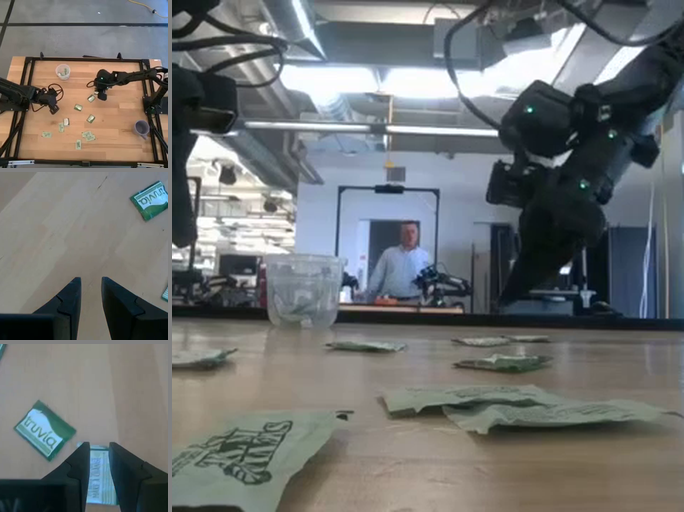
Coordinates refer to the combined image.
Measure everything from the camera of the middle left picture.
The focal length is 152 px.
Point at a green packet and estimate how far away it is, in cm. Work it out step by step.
Pixel: (151, 200)
Opposite edges: (145, 189), (160, 212)
Size in pixels = sqrt((160 - 145)^2 + (212 - 189)^2) = 27 px
True size: about 3.8 cm
Distance = focal length * true size / size in pixels = 152 * 3.8 / 27 = 21.4 cm
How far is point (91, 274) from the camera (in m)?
0.184
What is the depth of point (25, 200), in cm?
18.8
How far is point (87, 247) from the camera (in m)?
0.187
